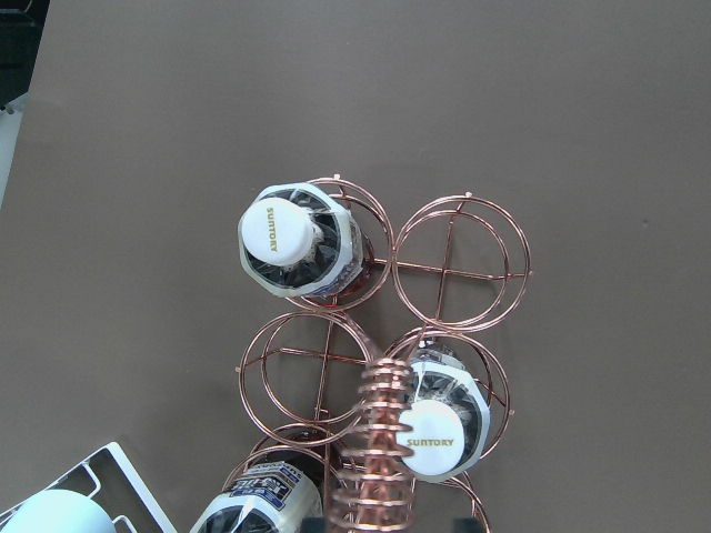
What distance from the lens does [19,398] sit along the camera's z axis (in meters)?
0.46

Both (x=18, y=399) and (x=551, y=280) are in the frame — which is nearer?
(x=551, y=280)

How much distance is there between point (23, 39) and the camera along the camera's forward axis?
485 mm

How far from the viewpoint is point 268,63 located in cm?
46.0

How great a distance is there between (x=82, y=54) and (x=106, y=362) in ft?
0.93

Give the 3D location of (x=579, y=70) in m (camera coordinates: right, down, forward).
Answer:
(0.191, -0.170, 0.441)

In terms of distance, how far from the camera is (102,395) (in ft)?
1.50

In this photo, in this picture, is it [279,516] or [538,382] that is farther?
[538,382]

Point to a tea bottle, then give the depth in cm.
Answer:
[290,239], 23.1 cm

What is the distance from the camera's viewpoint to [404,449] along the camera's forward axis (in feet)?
0.68

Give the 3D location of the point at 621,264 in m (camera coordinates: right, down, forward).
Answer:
(0.221, -0.004, 0.430)

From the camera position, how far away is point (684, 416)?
1.379ft

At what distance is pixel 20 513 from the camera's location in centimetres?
35.4

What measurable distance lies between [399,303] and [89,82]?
34.6 centimetres

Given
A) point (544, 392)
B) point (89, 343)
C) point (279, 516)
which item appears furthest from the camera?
point (89, 343)

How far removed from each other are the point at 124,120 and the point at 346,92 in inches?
7.95

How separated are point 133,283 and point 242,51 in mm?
229

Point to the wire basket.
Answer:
(462, 261)

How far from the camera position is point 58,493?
363 mm
